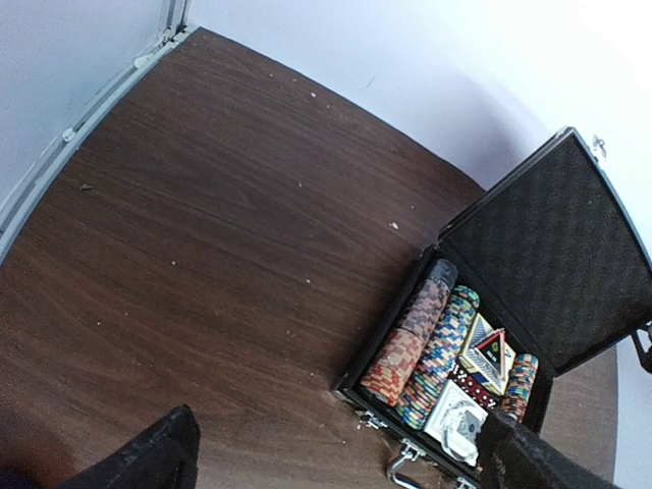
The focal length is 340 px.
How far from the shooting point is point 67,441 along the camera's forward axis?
185 millimetres

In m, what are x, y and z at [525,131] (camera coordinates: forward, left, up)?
(0.444, -0.290, 0.187)

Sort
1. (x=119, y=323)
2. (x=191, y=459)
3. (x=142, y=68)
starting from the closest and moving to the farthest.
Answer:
(x=191, y=459), (x=119, y=323), (x=142, y=68)

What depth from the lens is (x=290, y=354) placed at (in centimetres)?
30.1

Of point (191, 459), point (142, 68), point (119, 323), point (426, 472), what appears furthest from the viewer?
point (142, 68)

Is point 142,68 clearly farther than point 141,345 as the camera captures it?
Yes

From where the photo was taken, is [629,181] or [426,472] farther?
[629,181]

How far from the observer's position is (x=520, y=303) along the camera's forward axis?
0.399 metres

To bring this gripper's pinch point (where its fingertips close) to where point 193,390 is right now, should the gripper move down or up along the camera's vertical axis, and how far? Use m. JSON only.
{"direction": "down", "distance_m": 0.059}

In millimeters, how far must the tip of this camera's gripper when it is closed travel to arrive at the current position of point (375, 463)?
257

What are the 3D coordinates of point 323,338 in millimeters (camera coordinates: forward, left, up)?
(322, 11, -80)

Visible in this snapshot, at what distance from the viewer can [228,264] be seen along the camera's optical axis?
0.306 metres

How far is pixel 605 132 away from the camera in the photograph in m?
0.388

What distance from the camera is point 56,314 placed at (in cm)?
21.6

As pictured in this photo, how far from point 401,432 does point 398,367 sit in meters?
0.064

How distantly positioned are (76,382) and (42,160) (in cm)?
23.5

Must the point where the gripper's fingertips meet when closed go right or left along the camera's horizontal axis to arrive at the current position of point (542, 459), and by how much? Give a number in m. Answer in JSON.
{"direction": "right", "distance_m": 0.047}

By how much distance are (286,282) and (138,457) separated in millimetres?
265

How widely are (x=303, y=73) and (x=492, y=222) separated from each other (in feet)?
1.088

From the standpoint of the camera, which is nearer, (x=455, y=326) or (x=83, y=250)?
(x=83, y=250)

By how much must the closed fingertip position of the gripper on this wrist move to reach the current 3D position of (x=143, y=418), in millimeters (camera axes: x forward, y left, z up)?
(130, 154, -77)

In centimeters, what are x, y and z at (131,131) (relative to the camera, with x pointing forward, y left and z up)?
(30.2, 21.3, 12.9)

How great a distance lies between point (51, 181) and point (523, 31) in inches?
21.70

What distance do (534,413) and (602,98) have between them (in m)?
0.454

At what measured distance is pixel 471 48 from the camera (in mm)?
365

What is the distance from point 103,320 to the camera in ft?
0.772

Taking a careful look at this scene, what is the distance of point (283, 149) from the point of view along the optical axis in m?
0.383
